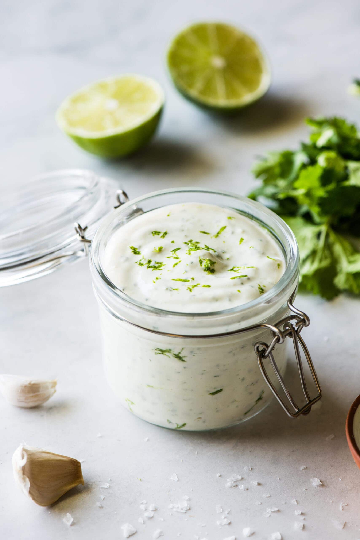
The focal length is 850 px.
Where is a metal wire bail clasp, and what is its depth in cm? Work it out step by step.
Position in the image: (295, 338)
Opposite edges: (292, 293), (295, 417)
Size in pixels = √((295 − 292)² + (417 − 293)²) = 124 px
Real size ≈ 5.1 cm
Depth = focal length × real size / size in pixels = 850 × 5.1 / 124 = 35.0 cm
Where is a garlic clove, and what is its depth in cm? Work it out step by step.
Position in the image: (45, 473)
Opposite edges: (12, 464), (83, 484)
Size in pixels = √((83 − 12)² + (484 − 464)²) = 74 px
Real size ≈ 3.0 cm
Depth = focal length × real size / size in pixels = 850 × 3.0 / 74 = 34.5 cm
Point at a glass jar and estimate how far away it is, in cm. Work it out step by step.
Position in the image: (197, 342)
Opposite edges: (161, 192), (221, 426)
Size in pixels = √((221 − 161)² + (426 − 192)²) = 242 px
Real size ≈ 10.0 cm
Depth = focal length × real size / size in pixels = 850 × 10.0 / 242 = 35.1 cm
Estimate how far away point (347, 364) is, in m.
0.404
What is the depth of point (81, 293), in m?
0.457
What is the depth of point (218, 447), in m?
0.367
